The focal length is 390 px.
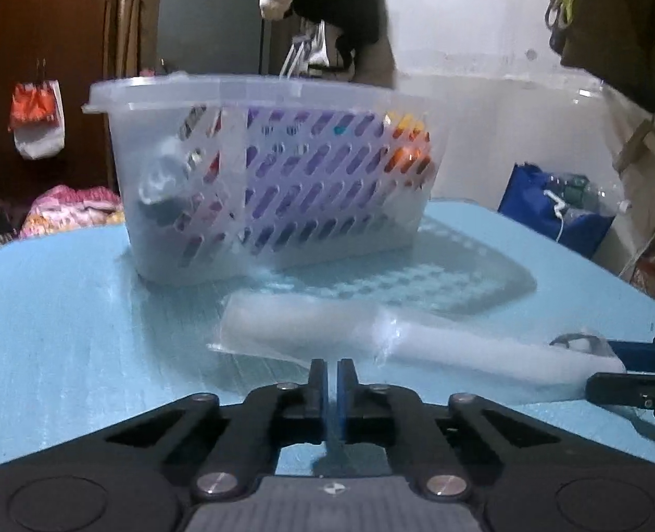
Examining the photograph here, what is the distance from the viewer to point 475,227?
16.69 inches

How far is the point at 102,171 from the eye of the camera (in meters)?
2.05

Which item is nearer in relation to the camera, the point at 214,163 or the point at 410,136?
the point at 214,163

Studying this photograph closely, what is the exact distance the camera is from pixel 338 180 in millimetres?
264

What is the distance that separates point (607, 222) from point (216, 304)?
78.3 cm

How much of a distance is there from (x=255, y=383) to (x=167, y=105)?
0.469ft

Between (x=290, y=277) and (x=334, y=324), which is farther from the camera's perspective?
(x=290, y=277)

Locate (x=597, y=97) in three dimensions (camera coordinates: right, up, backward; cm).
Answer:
(60.5, 38.8, -65.5)

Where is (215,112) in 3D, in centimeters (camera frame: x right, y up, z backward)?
(-6.1, 8.4, -19.4)

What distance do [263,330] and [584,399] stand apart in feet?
0.60

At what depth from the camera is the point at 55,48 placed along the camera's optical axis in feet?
5.16

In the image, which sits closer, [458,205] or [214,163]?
[214,163]

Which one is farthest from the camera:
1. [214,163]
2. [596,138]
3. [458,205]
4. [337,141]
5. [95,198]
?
[95,198]

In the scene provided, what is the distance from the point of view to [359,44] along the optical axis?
133.5cm

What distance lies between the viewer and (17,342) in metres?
0.17

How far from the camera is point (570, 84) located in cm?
71.2

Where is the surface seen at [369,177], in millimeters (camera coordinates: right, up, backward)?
(30, 65, -277)

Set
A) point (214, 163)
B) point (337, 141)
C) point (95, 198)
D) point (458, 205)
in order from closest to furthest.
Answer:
point (214, 163) → point (337, 141) → point (458, 205) → point (95, 198)

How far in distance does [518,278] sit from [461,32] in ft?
3.31

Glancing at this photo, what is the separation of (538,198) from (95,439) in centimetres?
83.4

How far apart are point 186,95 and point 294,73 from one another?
185.9 centimetres

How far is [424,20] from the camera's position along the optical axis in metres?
1.09

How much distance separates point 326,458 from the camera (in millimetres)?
138
